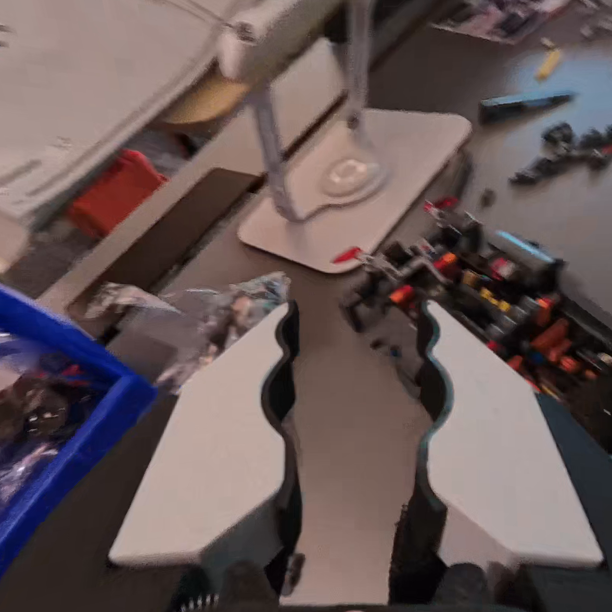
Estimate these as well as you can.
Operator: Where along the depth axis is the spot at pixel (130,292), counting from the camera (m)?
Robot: 0.396 m
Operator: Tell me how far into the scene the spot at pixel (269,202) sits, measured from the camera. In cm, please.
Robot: 48.0 cm
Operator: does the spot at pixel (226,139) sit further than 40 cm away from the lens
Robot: yes
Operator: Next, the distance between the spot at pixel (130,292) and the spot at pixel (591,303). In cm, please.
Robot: 36.3 cm
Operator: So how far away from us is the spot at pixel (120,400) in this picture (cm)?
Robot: 30.9 cm
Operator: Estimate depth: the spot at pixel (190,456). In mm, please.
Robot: 78 mm
